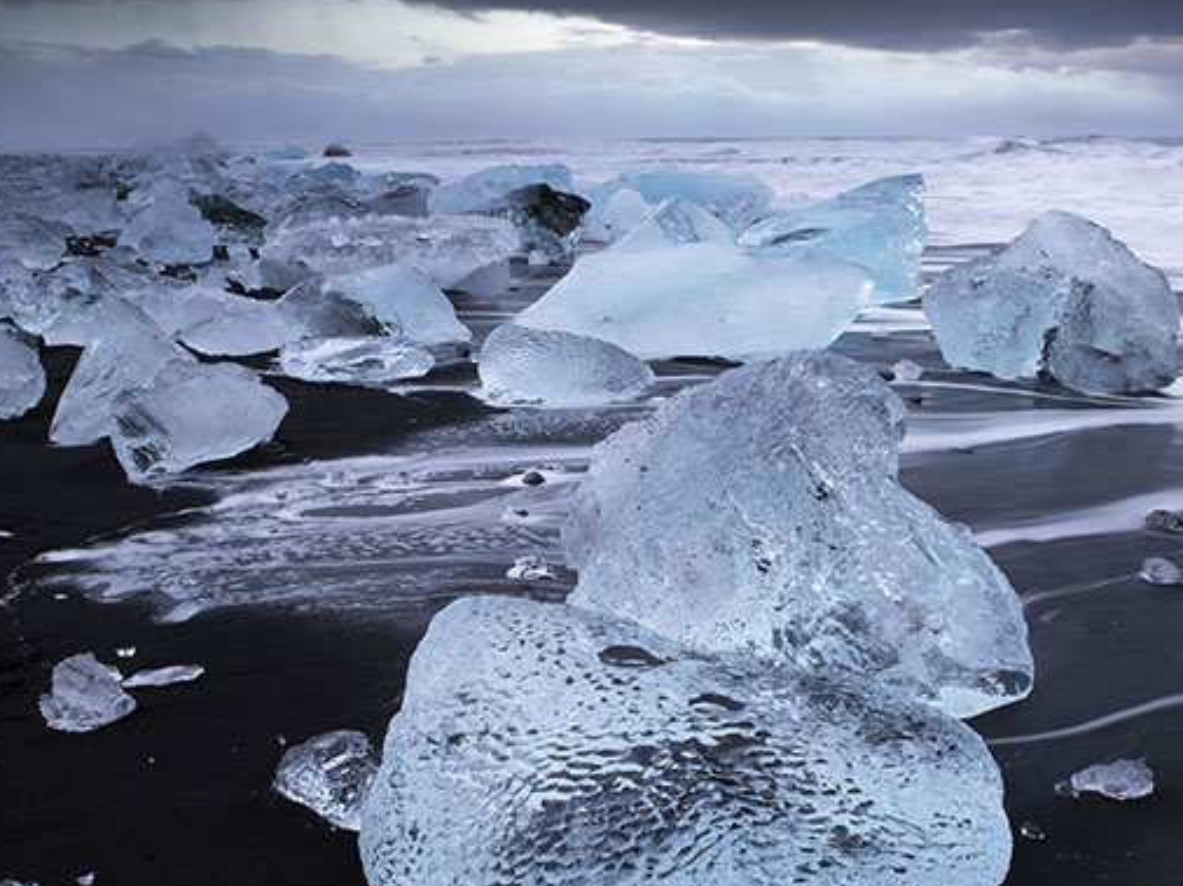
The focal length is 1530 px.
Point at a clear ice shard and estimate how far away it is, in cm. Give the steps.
Location: (669, 812)
Opposite edges: (379, 774), (1006, 854)
Apparent span = √((1006 − 379)² + (854 − 774)²) = 632 px
Physical span ≈ 65.0 cm
Depth = focal length × physical span / apparent span = 1530 × 65.0 / 632 = 157.4 cm
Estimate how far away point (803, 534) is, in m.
2.16
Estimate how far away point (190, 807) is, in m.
1.83
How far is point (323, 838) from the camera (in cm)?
176.4
